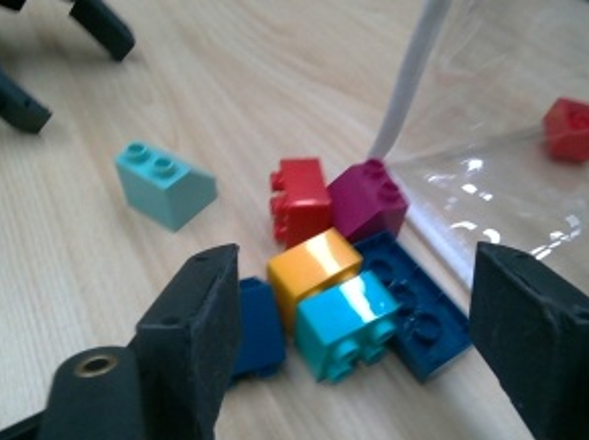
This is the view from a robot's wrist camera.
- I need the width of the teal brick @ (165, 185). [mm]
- Roughly 43 millimeters.
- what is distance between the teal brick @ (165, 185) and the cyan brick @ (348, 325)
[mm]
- About 100 millimeters apart.
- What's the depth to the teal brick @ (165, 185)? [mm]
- Close to 190 millimeters.
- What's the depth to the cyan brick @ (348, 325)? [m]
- That's 0.15 meters.
